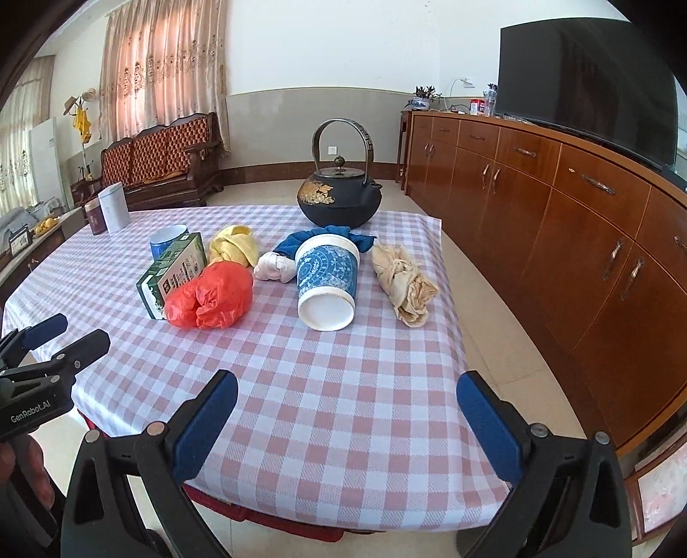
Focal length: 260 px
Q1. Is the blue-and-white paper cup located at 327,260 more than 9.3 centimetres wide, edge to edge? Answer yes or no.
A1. no

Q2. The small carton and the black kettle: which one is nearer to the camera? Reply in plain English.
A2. The small carton is nearer.

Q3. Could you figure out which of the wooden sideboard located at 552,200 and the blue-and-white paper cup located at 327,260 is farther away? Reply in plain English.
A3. That would be the wooden sideboard.

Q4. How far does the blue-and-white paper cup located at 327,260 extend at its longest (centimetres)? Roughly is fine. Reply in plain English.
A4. Around 10 centimetres long.

